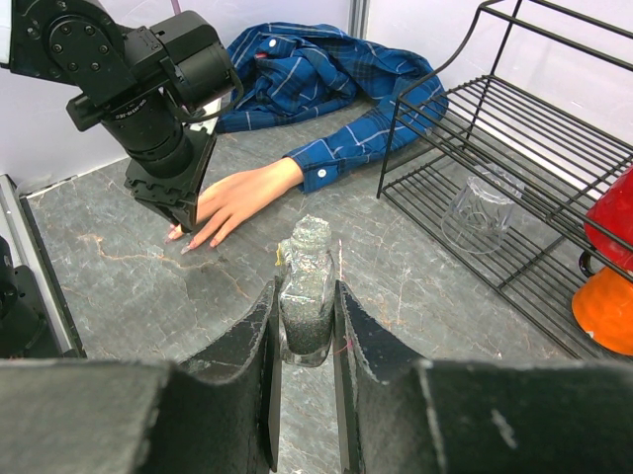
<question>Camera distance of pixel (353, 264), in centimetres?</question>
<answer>It's roughly 50.9 centimetres from the lens.</answer>
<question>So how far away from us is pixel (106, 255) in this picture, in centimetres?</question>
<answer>It's about 51.4 centimetres away.</answer>
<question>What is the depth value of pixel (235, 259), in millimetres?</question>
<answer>513 millimetres or so.</answer>
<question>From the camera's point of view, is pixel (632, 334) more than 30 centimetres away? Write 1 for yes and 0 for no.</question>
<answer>1</answer>
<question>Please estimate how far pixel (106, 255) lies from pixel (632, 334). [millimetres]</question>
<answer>Best guess: 624 millimetres.</answer>
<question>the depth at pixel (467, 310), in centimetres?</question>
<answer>That's 46.7 centimetres.</answer>
